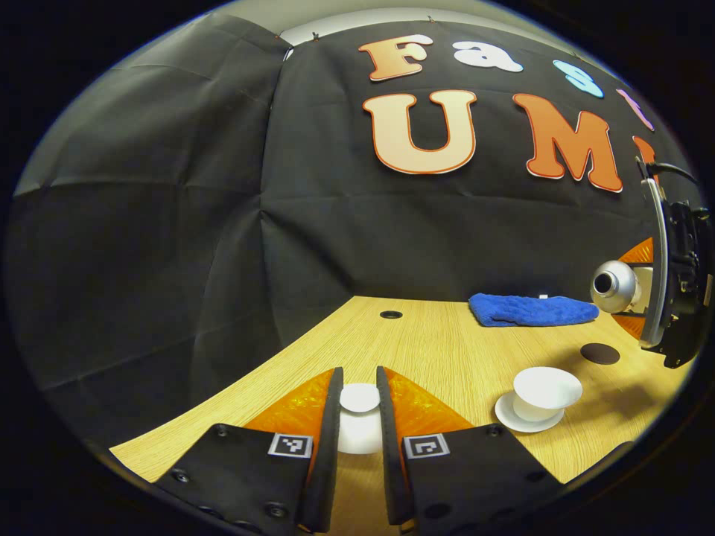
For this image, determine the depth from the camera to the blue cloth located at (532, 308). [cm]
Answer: I'd estimate 46.4cm.
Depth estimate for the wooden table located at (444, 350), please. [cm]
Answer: It's roughly 36.9cm from the lens.
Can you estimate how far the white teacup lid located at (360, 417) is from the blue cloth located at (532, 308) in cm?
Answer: Approximately 56.8cm.
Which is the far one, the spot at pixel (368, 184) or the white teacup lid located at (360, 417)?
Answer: The spot at pixel (368, 184), I'd say.
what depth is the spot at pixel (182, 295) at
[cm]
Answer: It's about 40.0cm away.
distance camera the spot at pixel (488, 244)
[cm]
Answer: The spot at pixel (488, 244) sits about 57.5cm away.
